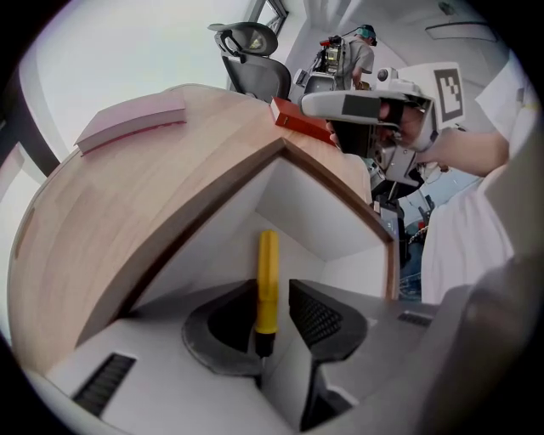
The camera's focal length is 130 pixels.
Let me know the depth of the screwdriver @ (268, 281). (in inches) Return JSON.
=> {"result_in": 3.9}
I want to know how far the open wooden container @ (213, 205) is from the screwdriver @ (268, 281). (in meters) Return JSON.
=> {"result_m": 0.079}
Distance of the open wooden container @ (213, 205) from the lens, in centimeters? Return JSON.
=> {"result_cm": 4.9}
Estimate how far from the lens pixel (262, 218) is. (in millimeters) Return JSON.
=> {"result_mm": 151}
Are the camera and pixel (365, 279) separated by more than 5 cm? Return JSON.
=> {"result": true}
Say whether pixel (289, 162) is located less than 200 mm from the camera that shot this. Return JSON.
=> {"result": true}
